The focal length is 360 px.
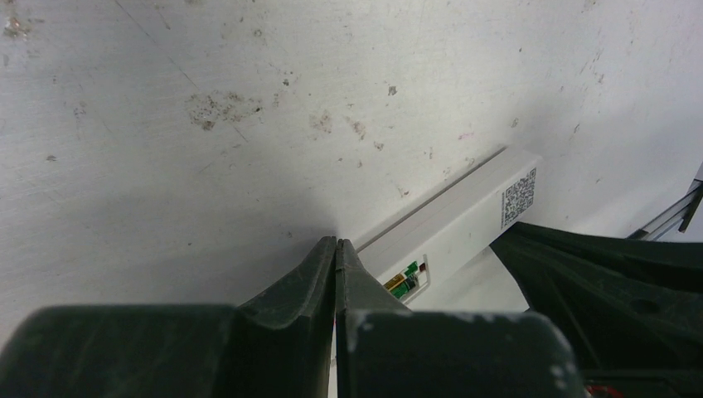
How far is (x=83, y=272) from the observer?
103 mm

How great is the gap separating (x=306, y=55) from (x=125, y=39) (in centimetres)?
5.0

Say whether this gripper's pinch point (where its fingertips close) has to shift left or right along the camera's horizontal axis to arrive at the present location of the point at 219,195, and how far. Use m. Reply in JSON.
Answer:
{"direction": "left", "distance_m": 0.038}

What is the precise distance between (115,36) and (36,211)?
49mm

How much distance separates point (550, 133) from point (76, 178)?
0.789 feet

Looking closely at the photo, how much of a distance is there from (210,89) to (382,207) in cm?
8.9

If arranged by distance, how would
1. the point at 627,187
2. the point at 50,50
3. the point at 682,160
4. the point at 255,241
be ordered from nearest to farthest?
1. the point at 50,50
2. the point at 255,241
3. the point at 627,187
4. the point at 682,160

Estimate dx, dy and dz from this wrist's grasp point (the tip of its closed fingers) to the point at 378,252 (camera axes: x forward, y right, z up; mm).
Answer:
(11, 18, -5)

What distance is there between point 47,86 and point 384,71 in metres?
0.101

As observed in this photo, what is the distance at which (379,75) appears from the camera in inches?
5.28

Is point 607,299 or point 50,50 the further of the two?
point 607,299

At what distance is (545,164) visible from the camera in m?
0.238

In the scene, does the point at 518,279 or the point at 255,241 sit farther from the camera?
the point at 518,279

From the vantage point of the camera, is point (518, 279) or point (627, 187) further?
point (627, 187)

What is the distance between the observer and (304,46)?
0.113m

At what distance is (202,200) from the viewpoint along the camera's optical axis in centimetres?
11.5

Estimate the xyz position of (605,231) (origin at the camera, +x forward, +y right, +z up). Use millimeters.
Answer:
(374, 270, -30)

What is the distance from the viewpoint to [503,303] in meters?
0.295

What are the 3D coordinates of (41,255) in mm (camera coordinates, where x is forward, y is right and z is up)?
(96, -83, -14)

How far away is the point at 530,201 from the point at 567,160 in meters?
0.083

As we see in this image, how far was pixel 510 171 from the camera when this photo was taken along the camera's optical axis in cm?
18.3

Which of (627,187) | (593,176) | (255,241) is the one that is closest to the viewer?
(255,241)

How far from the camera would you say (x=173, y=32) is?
3.64 inches

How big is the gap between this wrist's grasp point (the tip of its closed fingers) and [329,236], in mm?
6

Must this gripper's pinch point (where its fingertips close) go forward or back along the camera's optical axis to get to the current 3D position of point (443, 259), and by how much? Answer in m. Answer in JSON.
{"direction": "forward", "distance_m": 0.023}

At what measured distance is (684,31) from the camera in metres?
0.277

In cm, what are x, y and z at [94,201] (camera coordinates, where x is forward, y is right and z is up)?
(9.8, -7.0, 0.1)
